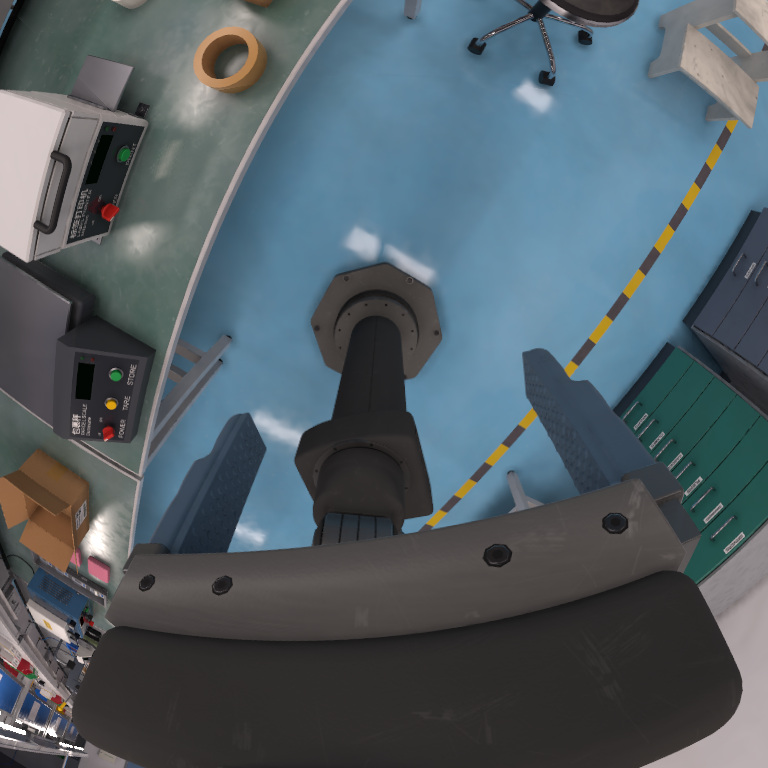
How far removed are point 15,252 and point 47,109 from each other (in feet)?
0.679

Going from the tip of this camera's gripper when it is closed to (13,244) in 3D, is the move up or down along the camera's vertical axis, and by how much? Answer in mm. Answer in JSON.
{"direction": "up", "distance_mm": 206}

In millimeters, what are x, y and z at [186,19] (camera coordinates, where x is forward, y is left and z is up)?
(389, 324, 598)

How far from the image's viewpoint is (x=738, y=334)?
103.6 centimetres

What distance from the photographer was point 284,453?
1732 millimetres

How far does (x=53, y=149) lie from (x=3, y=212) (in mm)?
137

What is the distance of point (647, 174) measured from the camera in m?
1.117

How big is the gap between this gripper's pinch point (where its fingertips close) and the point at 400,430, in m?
0.507

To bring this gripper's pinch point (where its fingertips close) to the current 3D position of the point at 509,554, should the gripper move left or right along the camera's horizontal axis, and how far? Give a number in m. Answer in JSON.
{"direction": "right", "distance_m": 0.019}

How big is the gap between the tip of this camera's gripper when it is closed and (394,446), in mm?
503

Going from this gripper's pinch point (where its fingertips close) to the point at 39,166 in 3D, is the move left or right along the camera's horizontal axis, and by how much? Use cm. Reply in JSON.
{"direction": "left", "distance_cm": 44.5}

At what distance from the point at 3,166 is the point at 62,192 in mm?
143

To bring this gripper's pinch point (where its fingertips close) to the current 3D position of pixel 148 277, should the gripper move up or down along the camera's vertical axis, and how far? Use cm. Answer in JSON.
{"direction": "up", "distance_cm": 20.0}

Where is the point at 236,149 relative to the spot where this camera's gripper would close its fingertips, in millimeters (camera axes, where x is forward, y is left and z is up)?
(357, 231, 375)

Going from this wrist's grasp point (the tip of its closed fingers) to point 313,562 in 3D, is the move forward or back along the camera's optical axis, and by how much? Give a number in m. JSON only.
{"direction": "back", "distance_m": 0.089}

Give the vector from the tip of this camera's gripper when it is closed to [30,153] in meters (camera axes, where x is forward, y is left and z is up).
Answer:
(0.148, 0.463, 0.310)

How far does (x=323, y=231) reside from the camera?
127.8 centimetres

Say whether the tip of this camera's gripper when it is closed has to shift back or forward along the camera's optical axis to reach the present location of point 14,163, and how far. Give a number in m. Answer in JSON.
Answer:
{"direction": "forward", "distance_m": 0.149}

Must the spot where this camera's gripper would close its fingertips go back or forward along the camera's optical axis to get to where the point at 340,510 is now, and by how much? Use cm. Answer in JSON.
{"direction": "forward", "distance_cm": 41.2}

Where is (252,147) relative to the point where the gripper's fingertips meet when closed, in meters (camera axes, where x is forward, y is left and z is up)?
(0.359, 0.205, 0.375)
